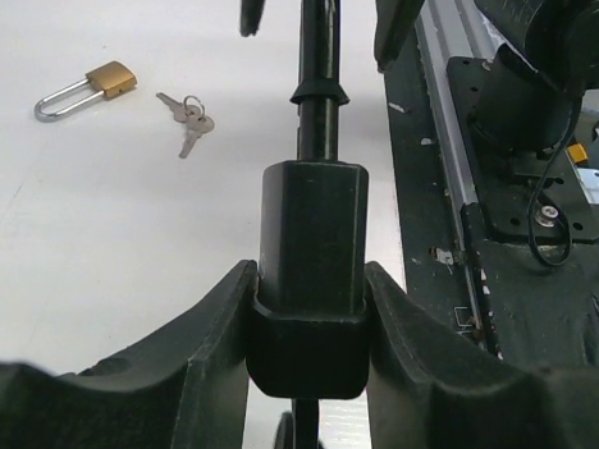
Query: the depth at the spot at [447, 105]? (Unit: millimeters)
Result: 391
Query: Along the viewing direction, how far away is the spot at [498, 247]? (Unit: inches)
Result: 11.7
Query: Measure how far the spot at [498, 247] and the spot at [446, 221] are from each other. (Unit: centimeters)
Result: 4.6
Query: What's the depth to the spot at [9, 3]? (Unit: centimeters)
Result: 46.4
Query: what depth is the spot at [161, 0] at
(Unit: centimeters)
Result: 48.1
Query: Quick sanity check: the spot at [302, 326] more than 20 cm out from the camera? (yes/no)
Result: No.
